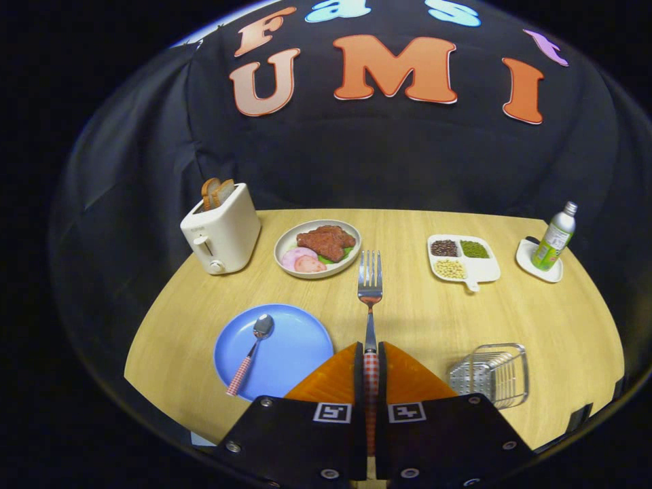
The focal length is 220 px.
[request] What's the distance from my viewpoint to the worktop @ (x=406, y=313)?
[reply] 0.339 m
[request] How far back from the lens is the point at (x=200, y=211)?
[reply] 0.464 m
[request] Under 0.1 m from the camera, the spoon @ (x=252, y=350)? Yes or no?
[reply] No
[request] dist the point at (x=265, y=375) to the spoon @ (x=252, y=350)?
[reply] 0.052 m
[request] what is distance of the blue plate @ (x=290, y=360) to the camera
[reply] 0.298 m
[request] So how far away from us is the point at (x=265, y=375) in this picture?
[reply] 0.278 m
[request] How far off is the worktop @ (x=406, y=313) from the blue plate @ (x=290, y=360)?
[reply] 0.211 m
